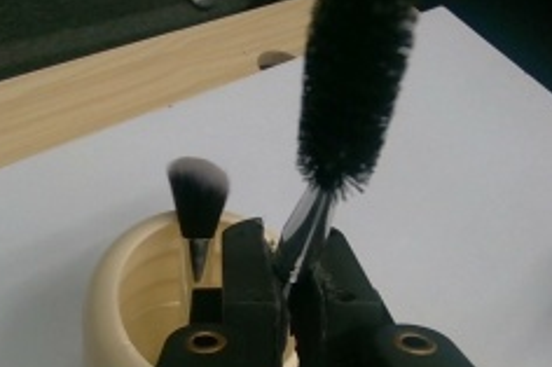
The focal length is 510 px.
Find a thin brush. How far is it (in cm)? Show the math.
Pixel: (197, 178)
Edges: (178, 222), (221, 212)
Apparent span = sqrt((221 - 178)**2 + (222 - 212)**2) = 44 px
Real span ~ 1.9 cm
Depth = focal length * real span / apparent span = 510 * 1.9 / 44 = 22.0 cm
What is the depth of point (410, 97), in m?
0.482
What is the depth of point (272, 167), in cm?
39.2
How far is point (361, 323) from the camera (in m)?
0.082
